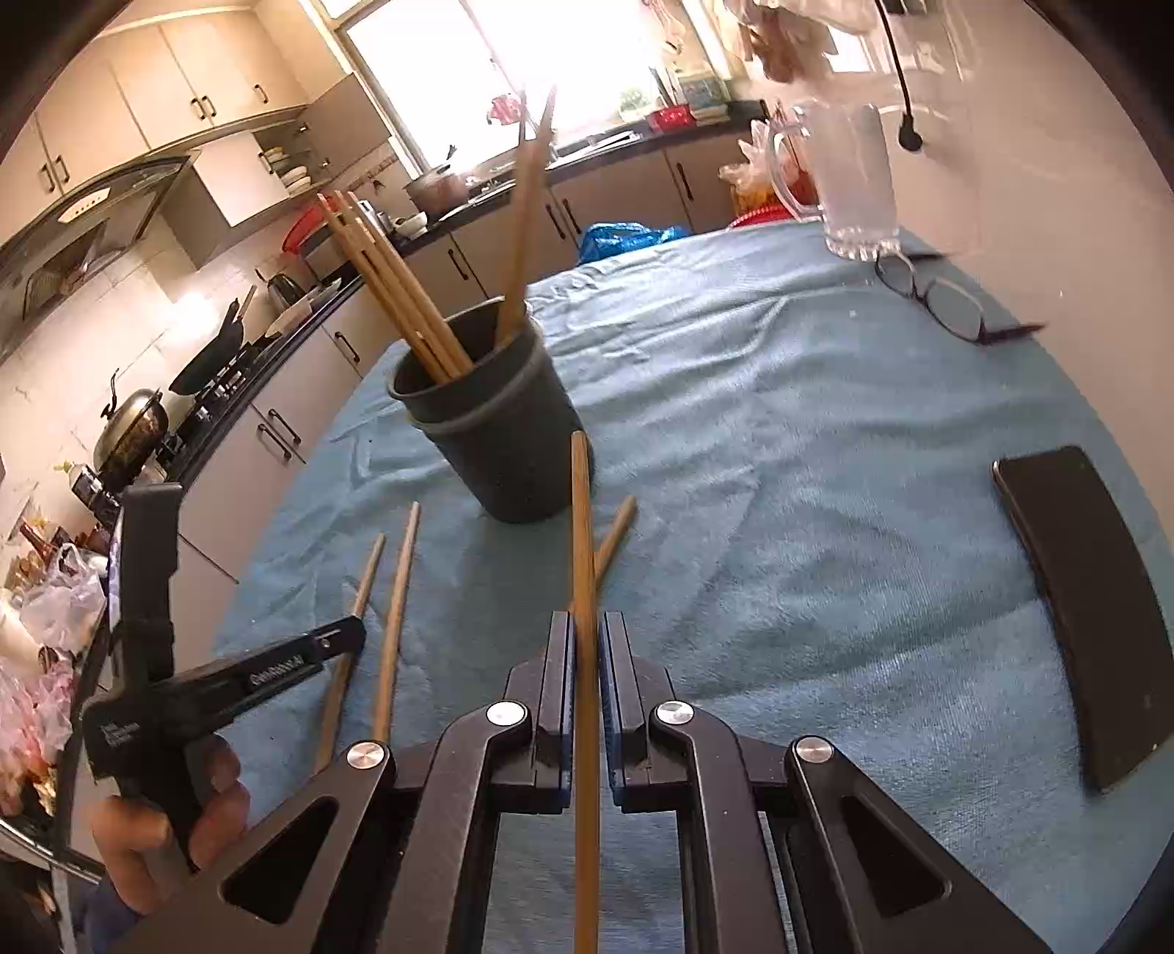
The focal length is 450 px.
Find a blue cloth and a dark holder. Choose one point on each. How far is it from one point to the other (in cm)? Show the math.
Blue cloth: pixel (821, 564), depth ≈ 16.9 cm
Dark holder: pixel (503, 422), depth ≈ 20.2 cm
Offset across the image ≈ 15.0 cm
Depth offset = 20.2 - 16.9 = 3.3 cm
Distance = sqrt(offset across the image^2 + depth offset^2) = sqrt(15.0^2 + 3.3^2) = 15.4 cm
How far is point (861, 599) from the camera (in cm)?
15.2
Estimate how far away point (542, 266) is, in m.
1.333
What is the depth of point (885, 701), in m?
0.124
